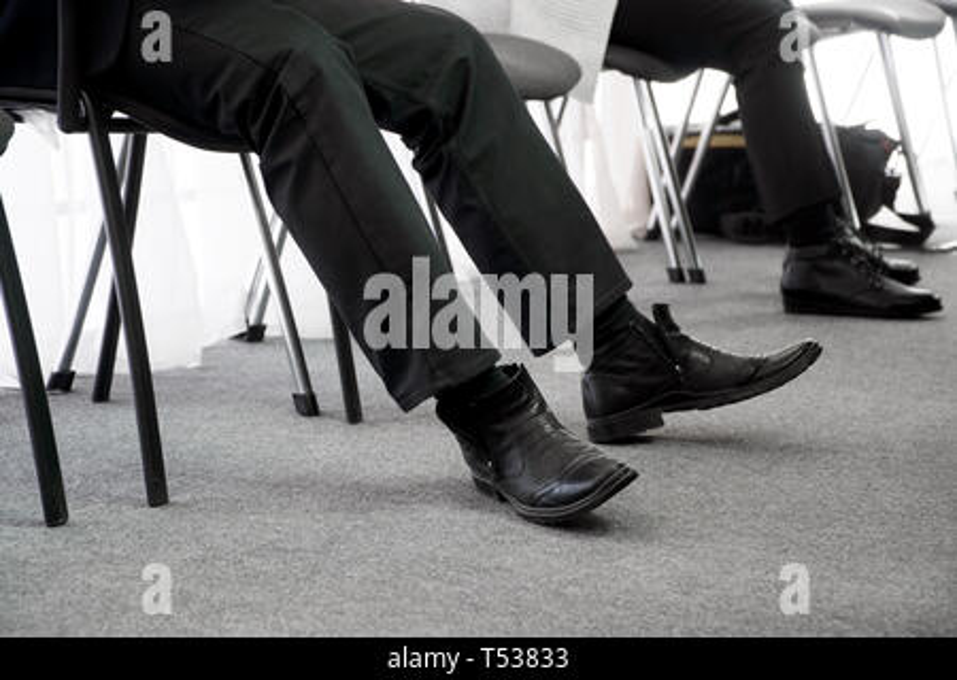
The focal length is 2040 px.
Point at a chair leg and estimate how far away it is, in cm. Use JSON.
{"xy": [130, 304], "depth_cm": 219.4}
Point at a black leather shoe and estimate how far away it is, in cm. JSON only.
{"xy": [675, 377], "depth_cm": 233.2}
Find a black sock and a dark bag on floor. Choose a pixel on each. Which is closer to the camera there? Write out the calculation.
Black sock: pixel (477, 385), depth ≈ 210.6 cm
Dark bag on floor: pixel (739, 185), depth ≈ 451.4 cm
Depths: 210.6 < 451.4
Closer to the camera: black sock
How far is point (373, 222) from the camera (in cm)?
204.8
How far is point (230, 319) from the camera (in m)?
3.241
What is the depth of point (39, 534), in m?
2.070
